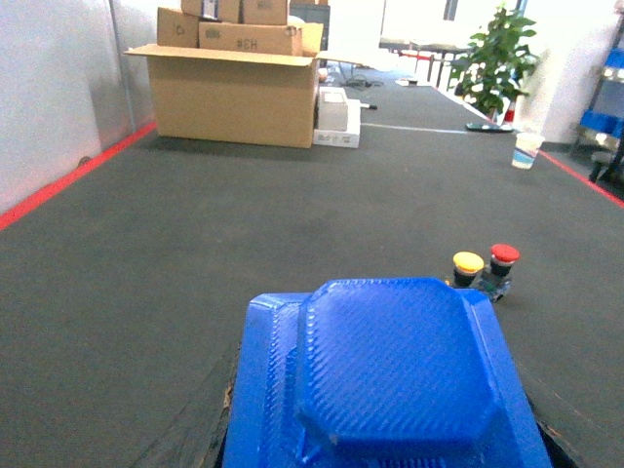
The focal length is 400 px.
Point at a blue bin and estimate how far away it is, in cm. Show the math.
Position in the image: (365, 372)
Edges: (238, 372), (515, 372)
Span in pixels = 515 − 238 = 277 px
Physical span ≈ 4.9 cm
Distance = focal length × physical span / span in pixels = 400 × 4.9 / 277 = 7.1 cm
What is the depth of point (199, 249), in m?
0.656
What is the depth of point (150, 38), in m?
1.290
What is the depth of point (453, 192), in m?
0.957
